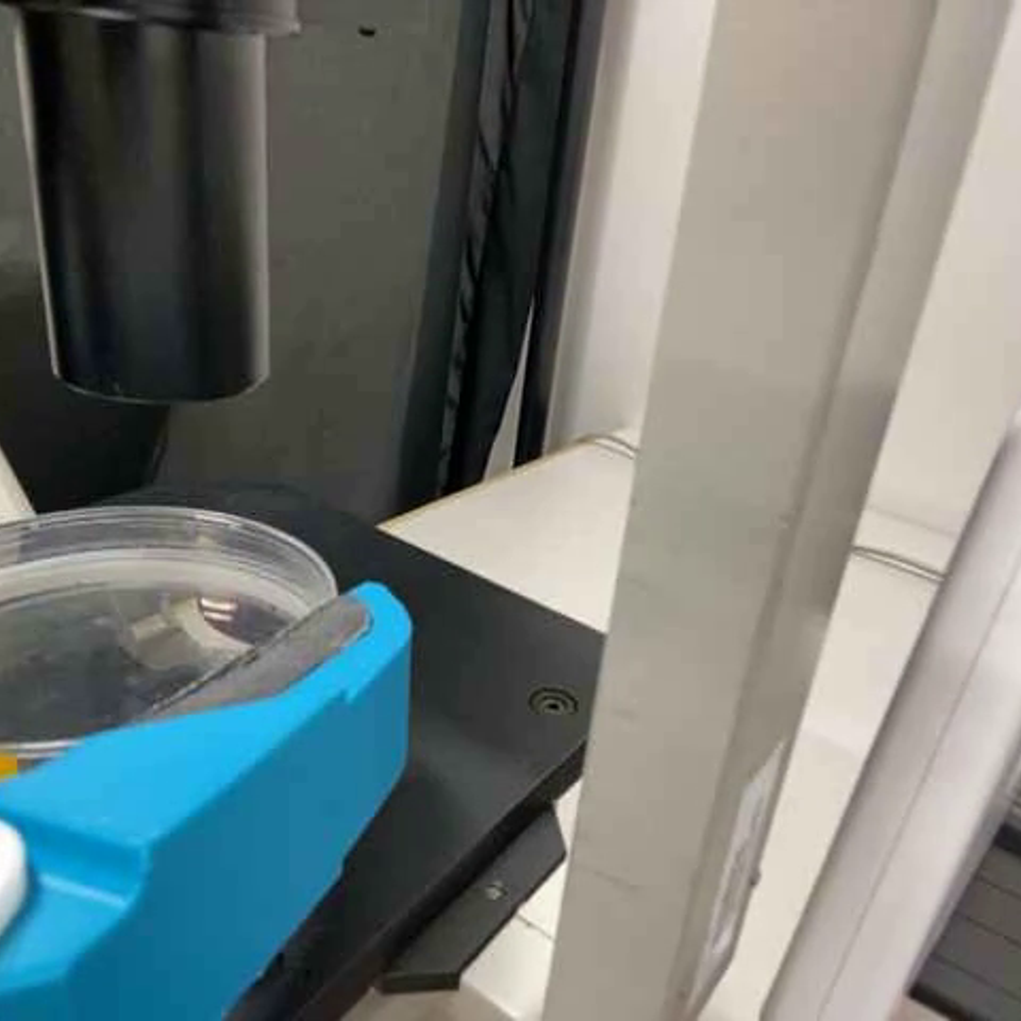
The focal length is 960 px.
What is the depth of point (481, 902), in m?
0.192
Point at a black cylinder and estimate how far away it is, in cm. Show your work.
Position in the image: (145, 115)
Edges: (39, 206), (264, 203)
Apparent size = sqrt((264 - 39)**2 + (206 - 203)**2) = 225 px
Actual size ~ 4.2 cm
Depth = focal length * actual size / apparent size = 960 * 4.2 / 225 = 17.9 cm
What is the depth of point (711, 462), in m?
0.119
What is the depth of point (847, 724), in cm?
54.3
